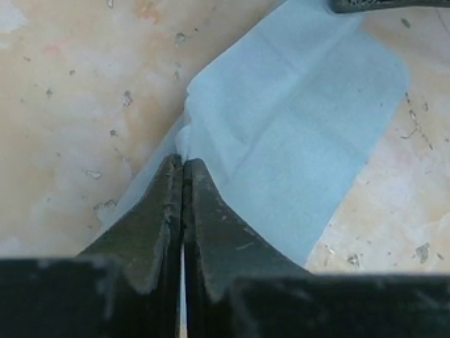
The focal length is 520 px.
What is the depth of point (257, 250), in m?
0.083
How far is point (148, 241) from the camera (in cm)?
8.7
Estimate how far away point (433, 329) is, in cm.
3.2
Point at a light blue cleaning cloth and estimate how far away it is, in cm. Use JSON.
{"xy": [287, 115], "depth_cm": 20.1}
